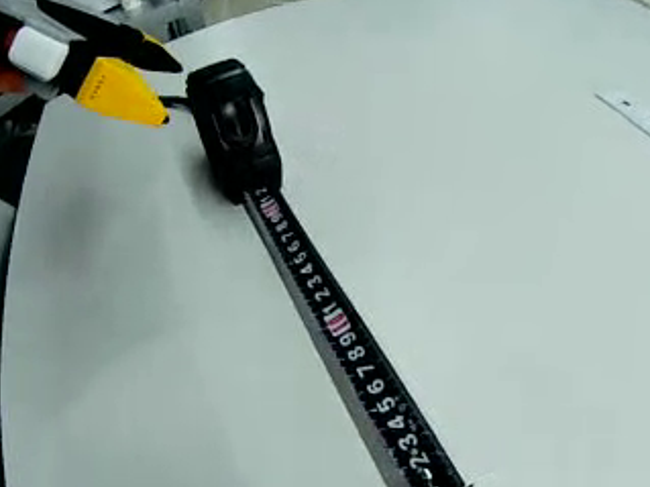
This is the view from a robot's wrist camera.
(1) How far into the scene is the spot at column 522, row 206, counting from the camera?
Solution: roughly 26.9 centimetres
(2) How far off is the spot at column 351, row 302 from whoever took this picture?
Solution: roughly 23.4 centimetres
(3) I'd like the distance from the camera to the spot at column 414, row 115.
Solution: roughly 35.0 centimetres
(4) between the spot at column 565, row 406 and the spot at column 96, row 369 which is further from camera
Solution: the spot at column 96, row 369
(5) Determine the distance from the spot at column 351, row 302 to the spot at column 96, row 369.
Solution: roughly 15.5 centimetres
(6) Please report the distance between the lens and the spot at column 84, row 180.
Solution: roughly 35.9 centimetres
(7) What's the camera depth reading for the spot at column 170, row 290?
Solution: roughly 25.4 centimetres
